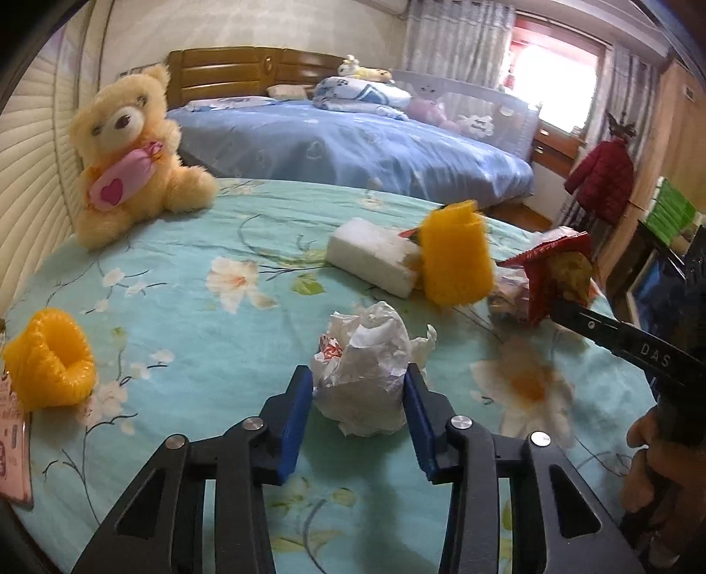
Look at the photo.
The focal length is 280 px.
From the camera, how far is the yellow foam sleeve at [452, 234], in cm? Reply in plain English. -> The distance between the lens and the yellow foam sleeve at [452, 234] is 19.6 cm.
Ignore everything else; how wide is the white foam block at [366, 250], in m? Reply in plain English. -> A gripper closing on the white foam block at [366, 250] needs an opening of about 0.086 m.
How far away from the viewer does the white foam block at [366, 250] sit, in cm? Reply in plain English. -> The distance between the lens and the white foam block at [366, 250] is 23.6 cm.
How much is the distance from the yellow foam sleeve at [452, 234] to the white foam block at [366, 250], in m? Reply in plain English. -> The 3D distance between the yellow foam sleeve at [452, 234] and the white foam block at [366, 250] comes to 0.076 m.
